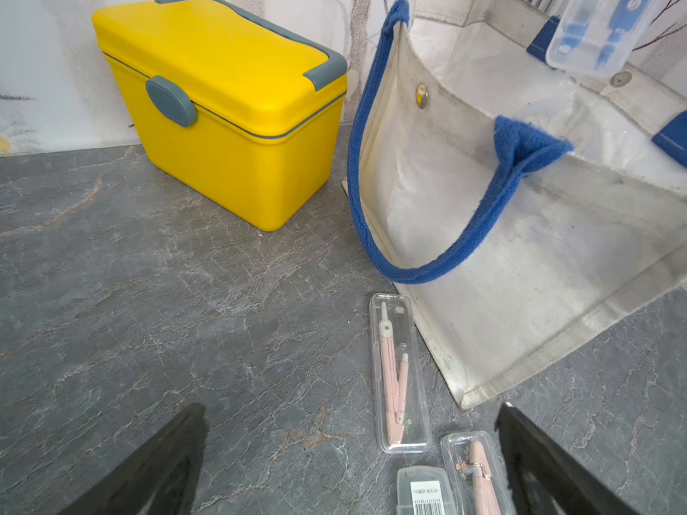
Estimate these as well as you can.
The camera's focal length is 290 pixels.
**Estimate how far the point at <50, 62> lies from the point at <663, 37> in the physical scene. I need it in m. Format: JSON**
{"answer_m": 0.853}

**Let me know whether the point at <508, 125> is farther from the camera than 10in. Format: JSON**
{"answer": false}

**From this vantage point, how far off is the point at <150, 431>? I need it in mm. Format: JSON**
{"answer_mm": 225}

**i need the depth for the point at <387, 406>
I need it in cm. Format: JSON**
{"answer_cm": 25.9}

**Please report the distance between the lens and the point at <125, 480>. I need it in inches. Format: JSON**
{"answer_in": 2.7}

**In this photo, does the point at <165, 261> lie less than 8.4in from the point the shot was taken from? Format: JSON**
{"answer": false}

